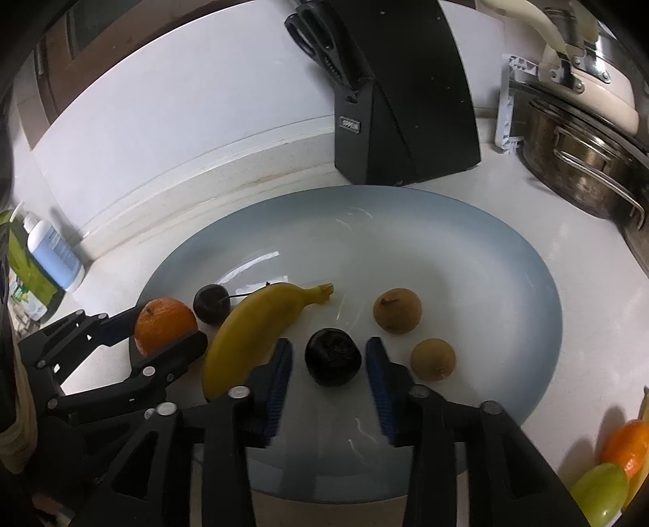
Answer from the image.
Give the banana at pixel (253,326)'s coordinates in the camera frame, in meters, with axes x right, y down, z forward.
(-0.040, 0.026, 0.130)
